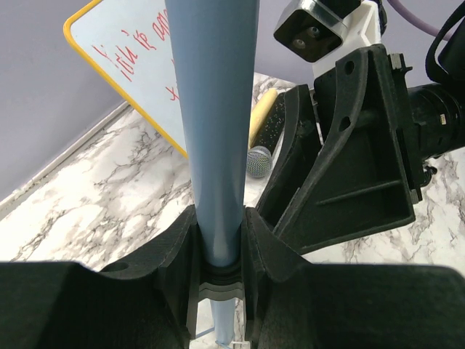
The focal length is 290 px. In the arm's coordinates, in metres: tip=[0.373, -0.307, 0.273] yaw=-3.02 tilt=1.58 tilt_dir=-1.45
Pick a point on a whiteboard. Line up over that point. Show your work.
Whiteboard: pixel (120, 35)
Where the gripper would land: (224, 331)
Offset right in the image ≈ -0.150 m
Offset up in the image ≈ 0.327 m
Image right, in the arm's axes = (cos(yaw), sin(yaw)) = (cos(-3.02), sin(-3.02)) = (-0.993, -0.121)
Image up, in the arm's axes = (-sin(yaw), cos(yaw)) = (0.121, -0.993)
Move = offset right × image right + offset up × image up = -0.150 × (-0.993, -0.121) + 0.327 × (0.121, -0.993) = (0.189, -0.307) m
Target = tip + move = (0.373, -0.307) + (0.189, -0.307) = (0.562, -0.614) m
Distance to move = √(0.189² + (-0.307)²) = 0.361 m
Lined up before moving (within 0.02 m)? 0.361 ≥ 0.02, so no
